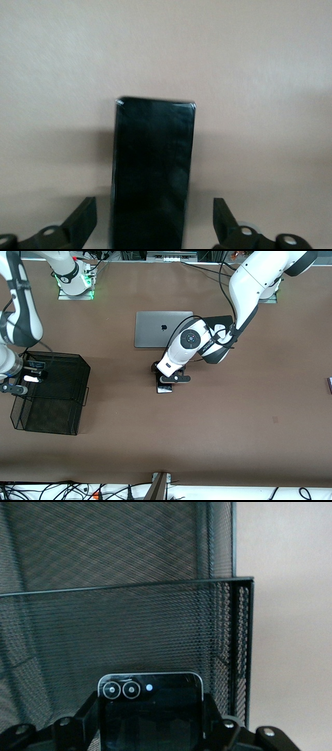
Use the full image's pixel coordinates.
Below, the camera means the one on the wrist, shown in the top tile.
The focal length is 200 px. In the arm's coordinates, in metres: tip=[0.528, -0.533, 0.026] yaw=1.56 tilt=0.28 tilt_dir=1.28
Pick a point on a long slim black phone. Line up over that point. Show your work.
Long slim black phone: at (153, 166)
Where the gripper would land: (154, 202)
Error right in the image ~ -0.002 m
Error up in the image ~ 0.036 m
Image right, in the arm's axes = (cos(yaw), sin(yaw)) = (cos(1.56), sin(1.56)) = (0.011, 1.000)
Image up, in the arm's axes = (-sin(yaw), cos(yaw)) = (-1.000, 0.011)
Move = error right * image right + error up * image up = -0.002 * (0.011, 1.000) + 0.036 * (-1.000, 0.011) = (-0.036, -0.002) m
Target = tip + move = (0.528, -0.533) + (-0.036, -0.002) = (0.492, -0.535) m
Distance to move = sqrt((-0.036)**2 + (-0.002)**2) = 0.036 m
Lined up already (within 0.02 m)? 0.036 >= 0.02, so no
